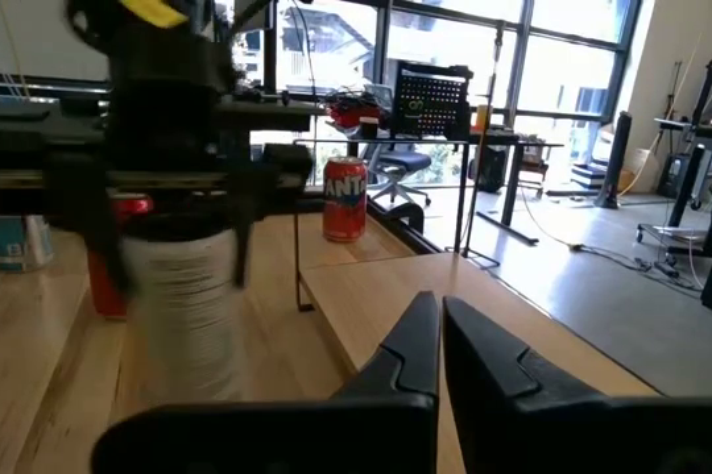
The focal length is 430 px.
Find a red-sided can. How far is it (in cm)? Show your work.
Location: (343, 228)
Edge pixels: (344, 157), (344, 241)
Size in the image = 241 - 157 = 84 px
Physical size ≈ 12.6 cm
Depth = focal length × physical size / size in the image = 430 × 12.6 / 84 = 64.5 cm
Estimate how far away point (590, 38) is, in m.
4.672
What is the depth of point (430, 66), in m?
2.367
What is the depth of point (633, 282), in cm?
277.9
